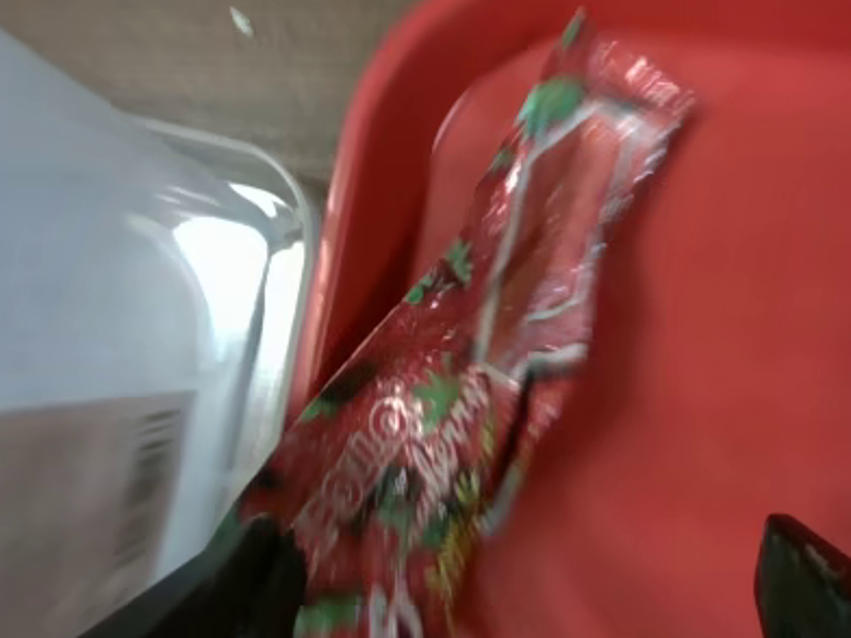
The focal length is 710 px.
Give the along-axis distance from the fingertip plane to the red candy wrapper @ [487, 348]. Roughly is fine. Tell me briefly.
5 cm more.
